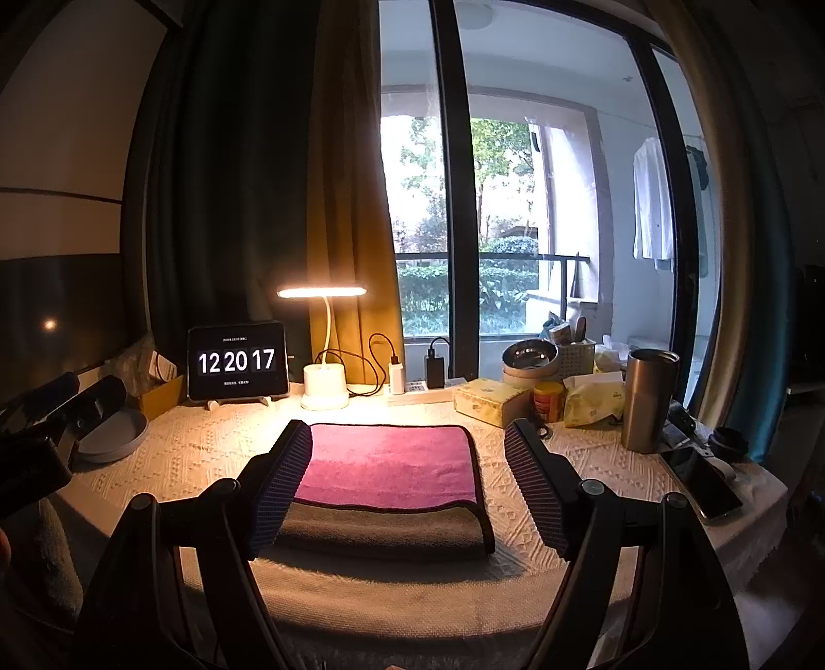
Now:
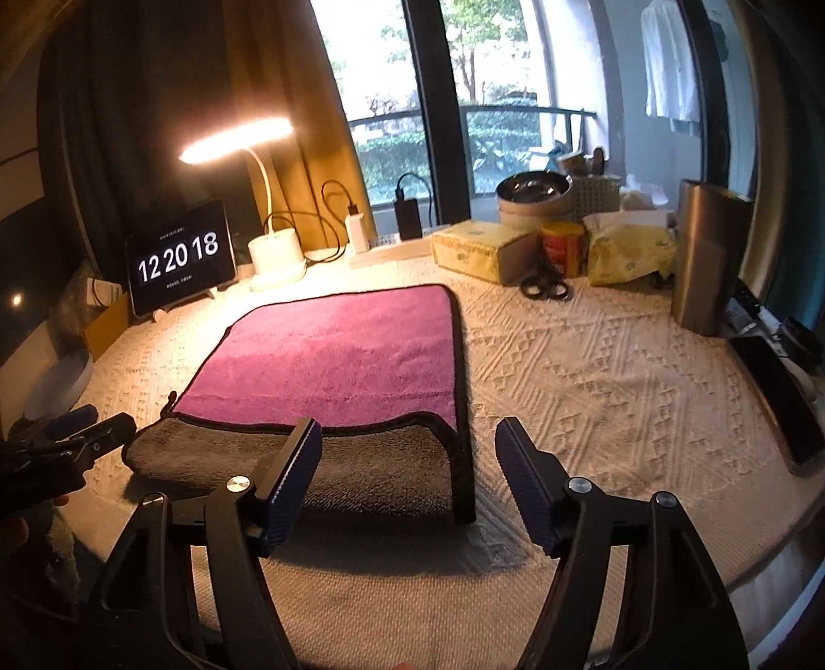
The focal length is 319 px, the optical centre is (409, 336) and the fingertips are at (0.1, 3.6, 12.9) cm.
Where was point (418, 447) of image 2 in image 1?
[460, 517]
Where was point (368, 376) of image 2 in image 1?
[419, 482]
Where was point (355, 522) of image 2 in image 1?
[423, 557]
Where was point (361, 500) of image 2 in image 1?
[432, 541]
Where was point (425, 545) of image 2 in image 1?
[466, 567]
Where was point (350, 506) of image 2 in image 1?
[426, 545]
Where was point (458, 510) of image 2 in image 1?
[486, 545]
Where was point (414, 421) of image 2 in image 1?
[456, 504]
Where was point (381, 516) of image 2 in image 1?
[444, 549]
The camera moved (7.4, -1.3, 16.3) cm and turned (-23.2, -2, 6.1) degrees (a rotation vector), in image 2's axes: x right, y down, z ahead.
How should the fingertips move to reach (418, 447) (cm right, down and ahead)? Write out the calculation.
Match in image 1: (460, 517)
Lens distortion: too large to triangulate
Depth by eye ≈ 18.8 cm
Right of the camera ≈ 0.6 cm
Down from the camera ≈ 6.8 cm
From the fingertips = (right, down, depth) − fingertips = (0.6, 6.8, 18.8) − (0.1, 3.6, 12.9) = (0.5, 3.2, 5.9) cm
Between the fingers? no
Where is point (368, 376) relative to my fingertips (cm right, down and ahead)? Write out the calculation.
Match in image 1: (419, 482)
Lens distortion: small
With the camera's turn undone = (419, 482) rotated by (23.2, 2, -6.1) degrees = (436, 342)
Parallax in x = 436 − 368 = 68 px
Pixels from centre = 436 − 409 = 27 px
Depth = (focal length × move right − pixels from centre × move ahead) ÷ parallax = (319 × 7.4 − 27 × 16.3) ÷ 68 = (2360.6 − 440.1) ÷ 68 = 1920.5 ÷ 68 = 28.2 cm
Right of the camera = (x − centre x) × depth ÷ focal length = (368 − 409) × 28.2 ÷ 319 = -3.6 cm
Down from the camera = (y − centre y) × depth ÷ focal length = (376 − 336) × 28.2 ÷ 319 = 3.5 cm
From the fingertips = (right, down, depth) − fingertips = (-3.6, 3.5, 28.2) − (0.1, 3.6, 12.9) = (-3.7, -0.1, 15.3) cm
Between the fingers? no
